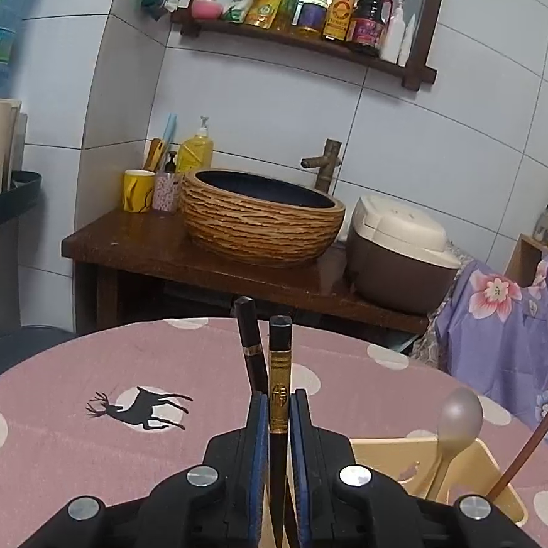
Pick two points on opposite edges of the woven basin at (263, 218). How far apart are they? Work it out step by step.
True span ≈ 34.8 cm
Edges: (178, 201), (334, 239)
Span in pixels = sqrt((334 - 178)^2 + (239 - 201)^2) = 161 px
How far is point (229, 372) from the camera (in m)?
0.465
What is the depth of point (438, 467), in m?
0.209
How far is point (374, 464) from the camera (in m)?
0.199
